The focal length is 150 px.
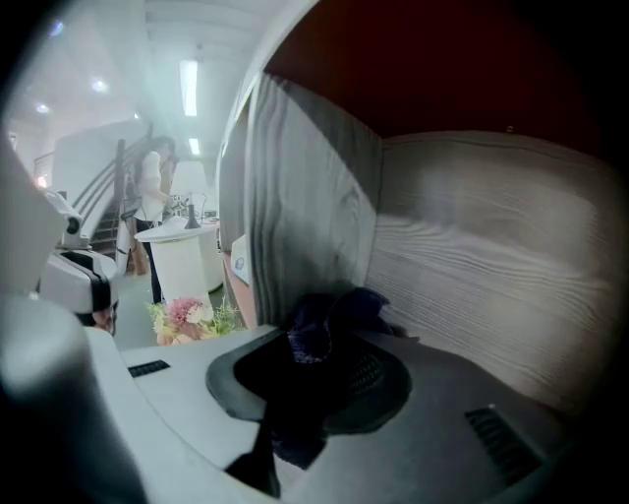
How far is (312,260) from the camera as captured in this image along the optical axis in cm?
11.5

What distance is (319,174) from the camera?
0.324 feet

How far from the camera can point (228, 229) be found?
33.9cm

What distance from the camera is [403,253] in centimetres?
14.0

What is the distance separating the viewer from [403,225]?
13.7 cm

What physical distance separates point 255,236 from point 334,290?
0.097 m

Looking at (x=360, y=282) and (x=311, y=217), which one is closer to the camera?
(x=311, y=217)

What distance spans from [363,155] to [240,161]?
9.13 inches

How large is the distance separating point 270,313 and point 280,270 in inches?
1.38

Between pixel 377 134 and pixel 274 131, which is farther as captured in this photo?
pixel 377 134

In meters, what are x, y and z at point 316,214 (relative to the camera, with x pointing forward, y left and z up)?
(0.106, -0.002, 0.026)

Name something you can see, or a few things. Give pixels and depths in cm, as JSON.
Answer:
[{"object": "dark blue cloth", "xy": [319, 325], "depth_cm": 9.0}]

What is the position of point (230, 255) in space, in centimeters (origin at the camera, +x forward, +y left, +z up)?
(32.0, 19.7, -1.3)

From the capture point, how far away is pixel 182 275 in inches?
26.79

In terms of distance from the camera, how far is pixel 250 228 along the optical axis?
0.080 meters

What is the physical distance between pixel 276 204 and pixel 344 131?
8.5 cm

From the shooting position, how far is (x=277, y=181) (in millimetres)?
82
